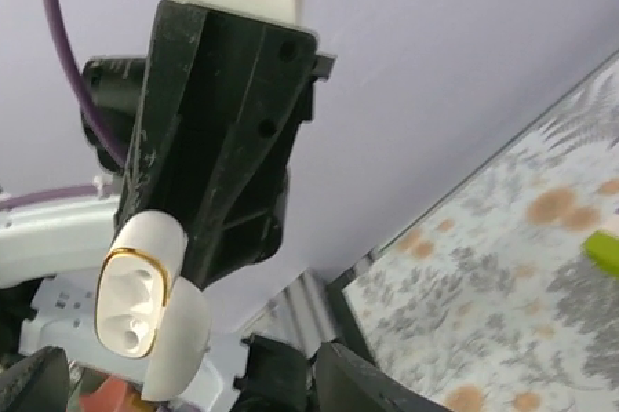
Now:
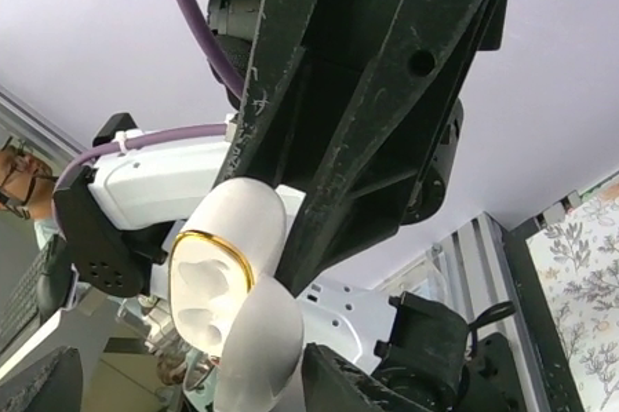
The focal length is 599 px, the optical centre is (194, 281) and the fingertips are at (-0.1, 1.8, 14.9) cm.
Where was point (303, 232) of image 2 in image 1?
[195, 252]
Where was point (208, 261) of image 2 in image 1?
[132, 272]
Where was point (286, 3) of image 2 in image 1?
[164, 81]
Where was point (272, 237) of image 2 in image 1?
[178, 253]
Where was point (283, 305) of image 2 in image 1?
[198, 300]
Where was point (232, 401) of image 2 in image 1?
[165, 383]
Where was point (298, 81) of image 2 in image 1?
[175, 143]
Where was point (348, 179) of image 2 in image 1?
[223, 212]
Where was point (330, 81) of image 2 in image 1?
[197, 144]
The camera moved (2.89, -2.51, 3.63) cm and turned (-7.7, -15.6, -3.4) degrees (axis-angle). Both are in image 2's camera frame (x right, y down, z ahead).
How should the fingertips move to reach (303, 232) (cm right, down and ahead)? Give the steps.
In image 1: (195, 252)
Lens distortion: small
Corrected for the turn = (195, 252) rotated by (7.7, 15.6, 3.4) degrees = (368, 172)
Parallax in x = 368 − 303 = 65 px
Pixels from centre = 368 − 194 = 174 px
Depth = (focal length × move right − pixels from centre × move ahead) / parallax = (599 × 2.89 − 174 × 3.63) / 65 = (1731.11 − 631.62) / 65 = 1099.49 / 65 = 16.9 cm
Right of the camera = (x − centre x) × depth / focal length = (303 − 194) × 16.9 / 599 = 3.1 cm
Down from the camera = (y − centre y) × depth / focal length = (232 − 281) × 16.9 / 599 = -1.4 cm
From the fingertips = (right, down, depth) − fingertips = (3.1, -1.4, 16.9) − (-0.1, 1.8, 14.9) = (3.2, -3.2, 2.0) cm
Between the fingers? no
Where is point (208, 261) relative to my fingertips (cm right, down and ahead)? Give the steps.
In image 1: (132, 272)
Lens distortion: small
Corrected for the turn = (132, 272) rotated by (7.7, 15.6, 3.4) degrees = (300, 191)
Parallax in x = 300 − 208 = 92 px
Pixels from centre = 300 − 194 = 106 px
Depth = (focal length × move right − pixels from centre × move ahead) / parallax = (599 × 2.89 − 106 × 3.63) / 92 = (1731.11 − 384.78) / 92 = 1346.33 / 92 = 14.6 cm
Right of the camera = (x − centre x) × depth / focal length = (208 − 194) × 14.6 / 599 = 0.3 cm
Down from the camera = (y − centre y) × depth / focal length = (261 − 281) × 14.6 / 599 = -0.5 cm
From the fingertips = (right, down, depth) − fingertips = (0.3, -0.5, 14.6) − (-0.1, 1.8, 14.9) = (0.4, -2.3, -0.3) cm
Between the fingers? no
